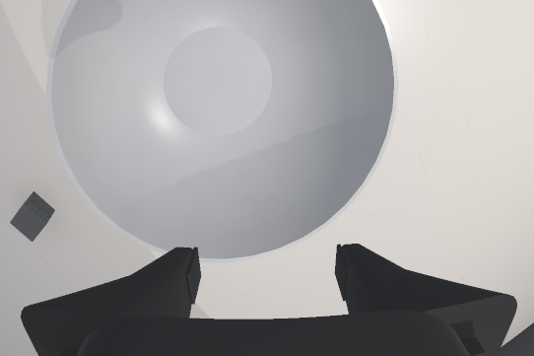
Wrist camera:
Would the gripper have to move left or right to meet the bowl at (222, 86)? left
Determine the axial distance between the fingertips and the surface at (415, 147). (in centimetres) 19.1 centimetres
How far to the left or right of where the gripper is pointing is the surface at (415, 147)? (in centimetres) 13.3 centimetres to the right
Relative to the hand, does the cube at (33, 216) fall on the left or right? left
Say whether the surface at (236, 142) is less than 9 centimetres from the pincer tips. no
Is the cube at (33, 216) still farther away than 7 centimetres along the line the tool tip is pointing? yes
